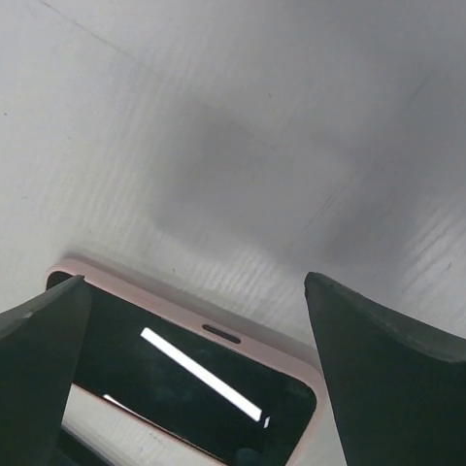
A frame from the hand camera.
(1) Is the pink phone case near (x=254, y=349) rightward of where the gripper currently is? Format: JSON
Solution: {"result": true}
